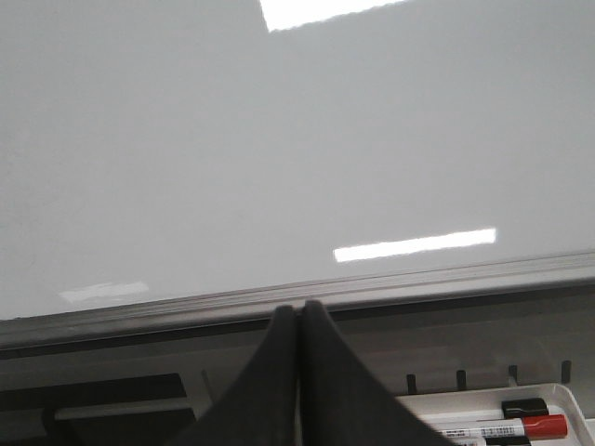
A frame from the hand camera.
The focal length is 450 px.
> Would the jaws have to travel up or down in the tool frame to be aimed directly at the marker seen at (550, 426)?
down
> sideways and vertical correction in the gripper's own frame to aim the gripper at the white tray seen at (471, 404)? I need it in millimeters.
right 141 mm / down 206 mm
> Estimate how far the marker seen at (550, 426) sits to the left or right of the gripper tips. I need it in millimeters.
right 189 mm
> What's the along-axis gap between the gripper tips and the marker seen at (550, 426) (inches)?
6.5 in
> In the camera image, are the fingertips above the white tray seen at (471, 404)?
yes
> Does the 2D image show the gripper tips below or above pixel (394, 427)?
above
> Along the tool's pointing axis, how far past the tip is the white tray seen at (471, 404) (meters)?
0.195 m
